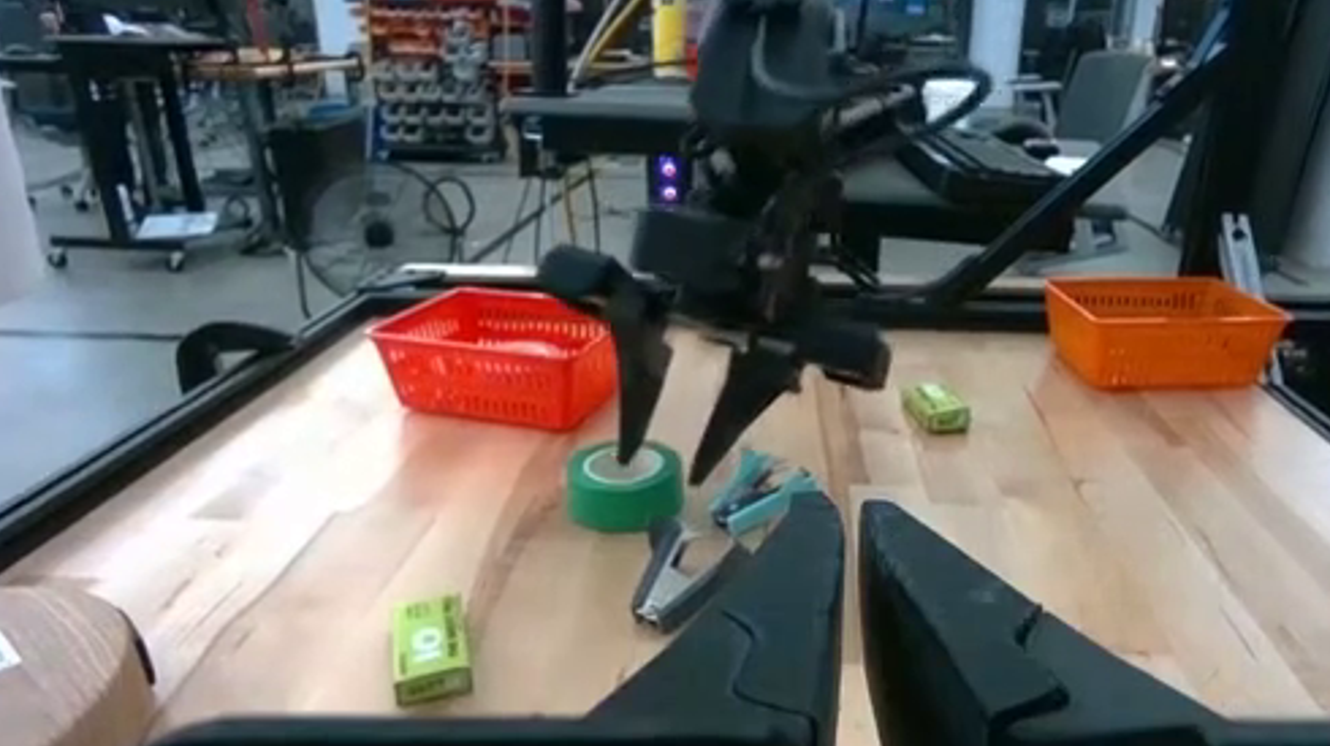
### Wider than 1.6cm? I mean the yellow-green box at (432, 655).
Yes

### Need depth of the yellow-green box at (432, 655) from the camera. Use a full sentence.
Relative to the camera, the yellow-green box at (432, 655) sits at a depth of 33.5cm.

